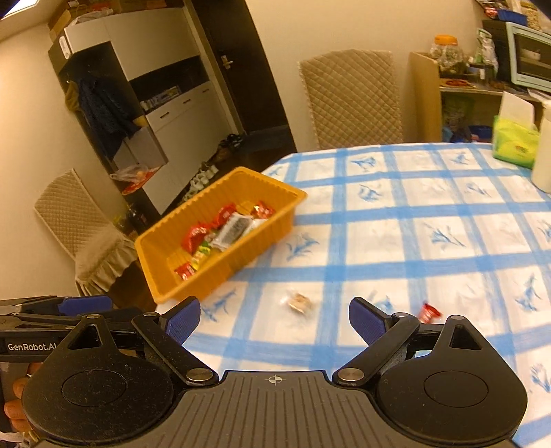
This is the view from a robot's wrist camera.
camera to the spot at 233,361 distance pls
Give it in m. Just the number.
0.30
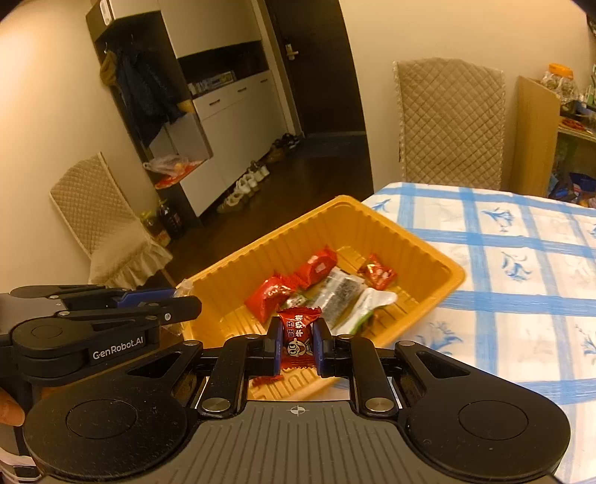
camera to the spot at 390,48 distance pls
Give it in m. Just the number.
0.88
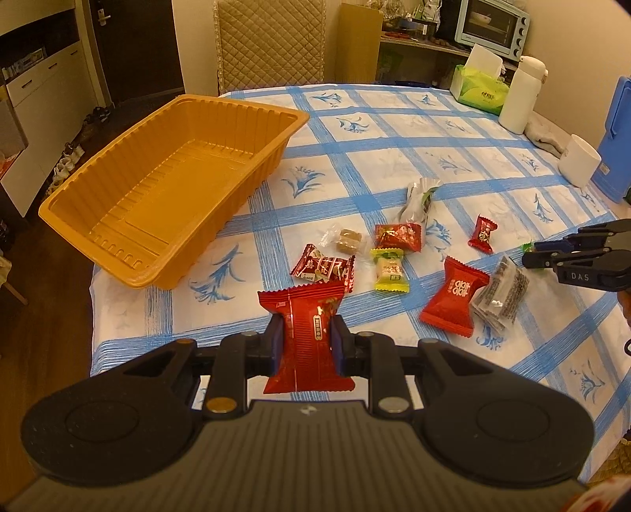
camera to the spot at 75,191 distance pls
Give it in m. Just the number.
0.26
